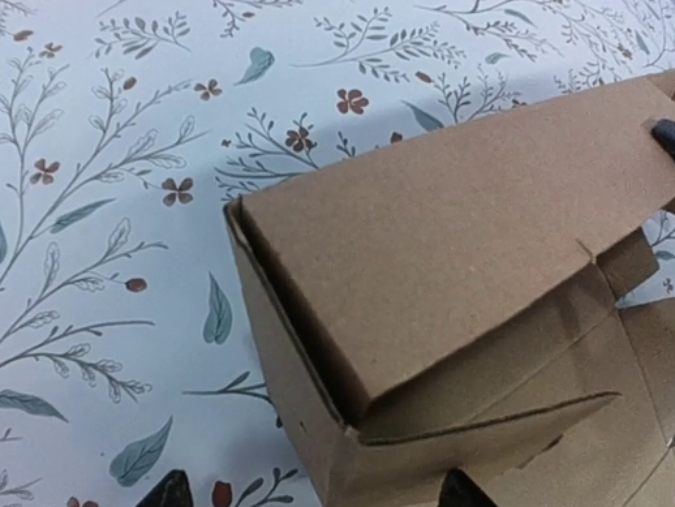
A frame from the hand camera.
What depth would a depth sensor at the camera report for the box near (450,248)?
Answer: Approximately 8.5 cm
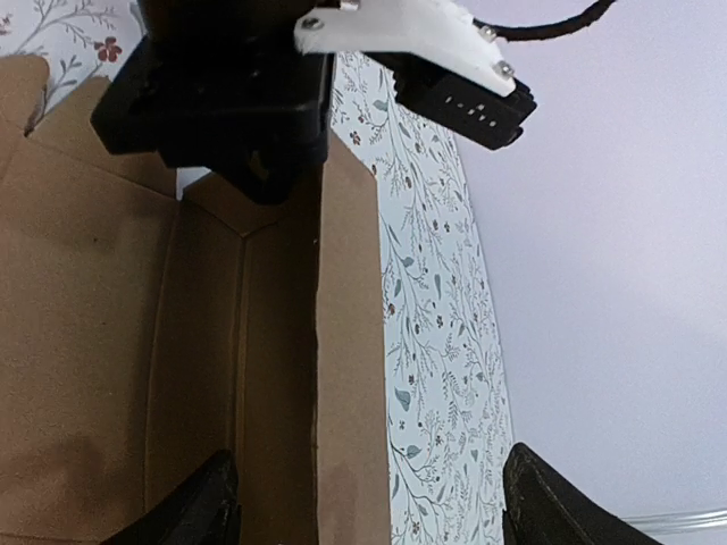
What depth would a depth sensor at the camera report for the plain brown corrugated cardboard box near (103,342)?
Answer: Approximately 14.1 cm
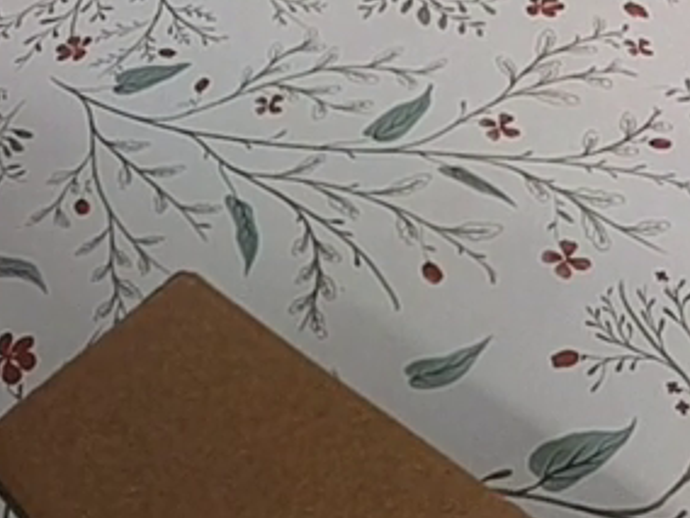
What depth would a depth sensor at the camera report for the floral table near (547,13)?
Answer: Approximately 32.9 cm
